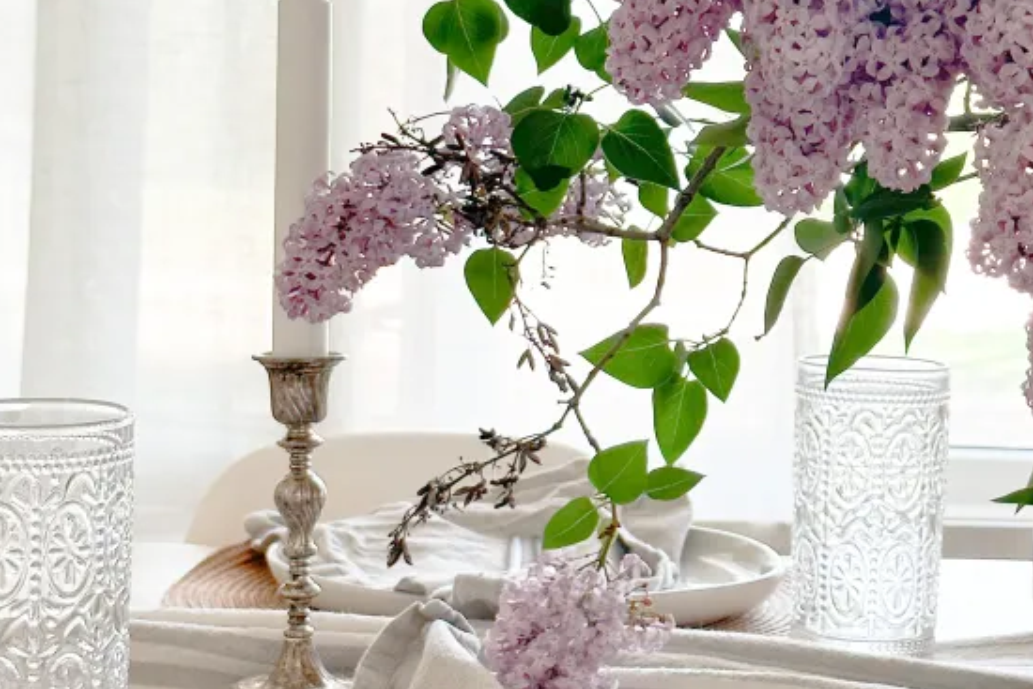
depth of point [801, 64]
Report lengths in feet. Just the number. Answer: 3.4
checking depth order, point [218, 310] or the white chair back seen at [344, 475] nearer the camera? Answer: white chair back seen at [344, 475]
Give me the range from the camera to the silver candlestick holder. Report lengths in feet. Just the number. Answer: 4.6
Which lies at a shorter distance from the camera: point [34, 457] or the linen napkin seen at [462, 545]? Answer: point [34, 457]
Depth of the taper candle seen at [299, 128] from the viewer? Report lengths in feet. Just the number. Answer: 4.5
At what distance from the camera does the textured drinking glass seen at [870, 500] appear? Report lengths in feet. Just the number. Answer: 5.0
